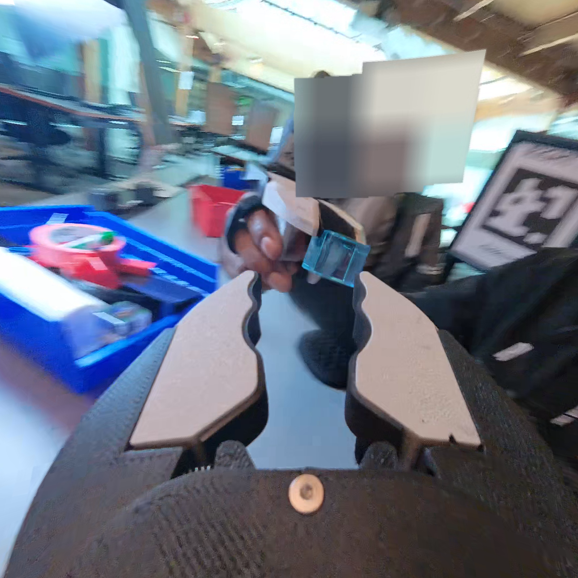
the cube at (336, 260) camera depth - 0.154 m
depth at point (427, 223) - 1.054 m
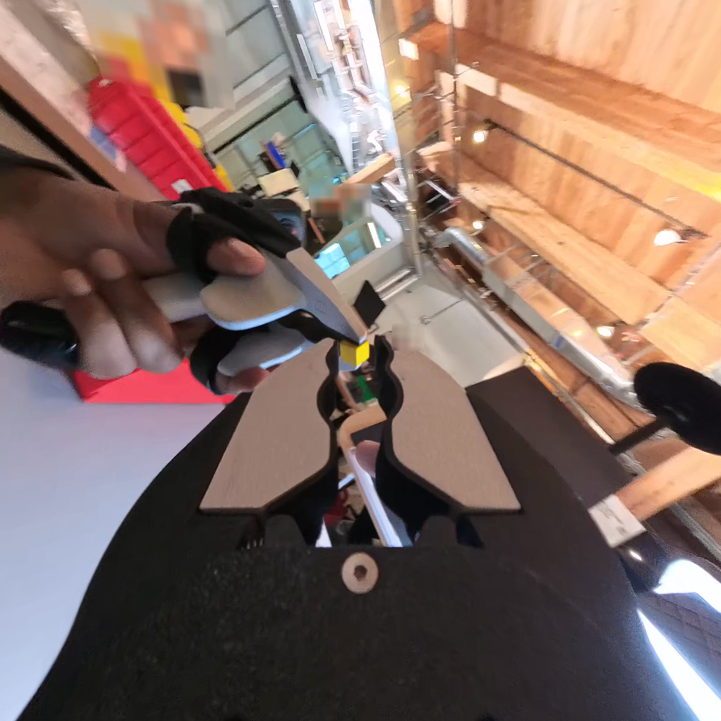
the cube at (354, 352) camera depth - 0.146 m
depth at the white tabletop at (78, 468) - 0.277 m
